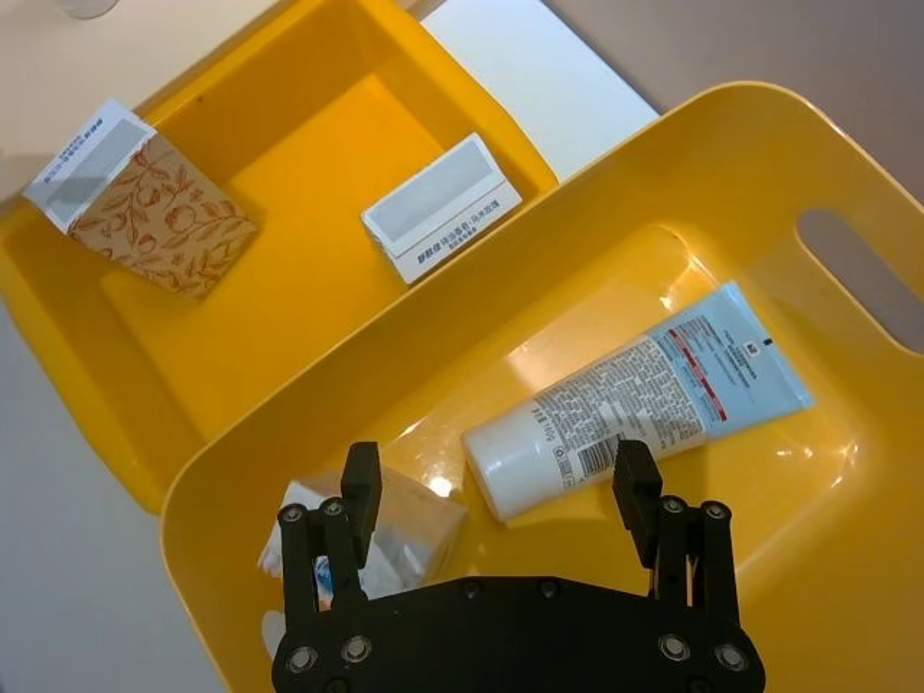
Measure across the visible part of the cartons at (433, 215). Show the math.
True size: about 5.9 cm
Opposite edges: (384, 251), (499, 169)
Size in pixels = sqrt((499 - 384)^2 + (251 - 169)^2) = 141 px
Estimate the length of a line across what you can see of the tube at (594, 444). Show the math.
True size: about 16.1 cm
Opposite edges: (489, 504), (773, 342)
Size in pixels = sqrt((773 - 489)^2 + (504 - 342)^2) = 327 px
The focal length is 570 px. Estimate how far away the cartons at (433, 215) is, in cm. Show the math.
Depth = focal length * true size / size in pixels = 570 * 5.9 / 141 = 23.9 cm
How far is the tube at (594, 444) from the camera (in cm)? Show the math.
Depth = focal length * true size / size in pixels = 570 * 16.1 / 327 = 28.1 cm
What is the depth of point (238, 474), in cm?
23.3
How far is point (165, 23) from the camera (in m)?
0.39
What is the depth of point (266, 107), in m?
0.33
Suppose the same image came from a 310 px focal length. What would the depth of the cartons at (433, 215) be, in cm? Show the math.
Depth = focal length * true size / size in pixels = 310 * 5.9 / 141 = 13.0 cm
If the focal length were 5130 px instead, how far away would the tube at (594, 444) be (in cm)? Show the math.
Depth = focal length * true size / size in pixels = 5130 * 16.1 / 327 = 252.6 cm
